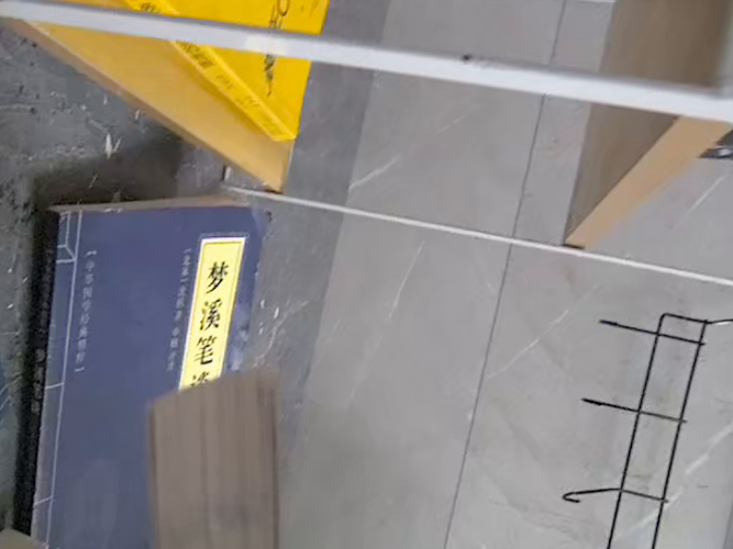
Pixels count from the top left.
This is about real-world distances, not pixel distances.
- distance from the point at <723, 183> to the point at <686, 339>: 0.153 meters
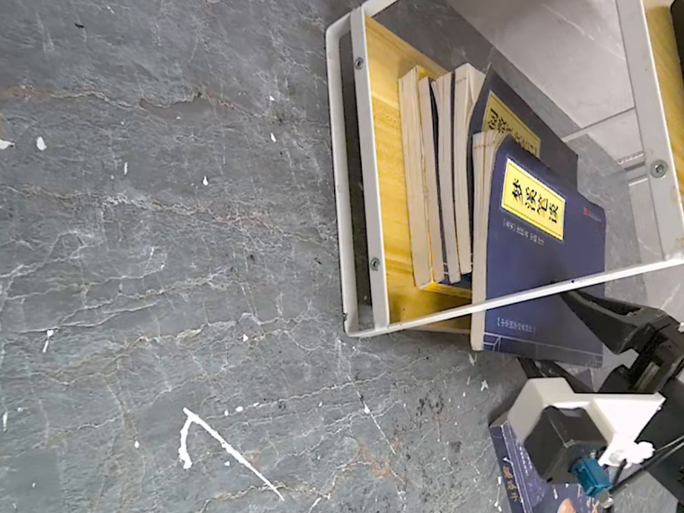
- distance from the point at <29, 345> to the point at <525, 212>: 0.276 meters
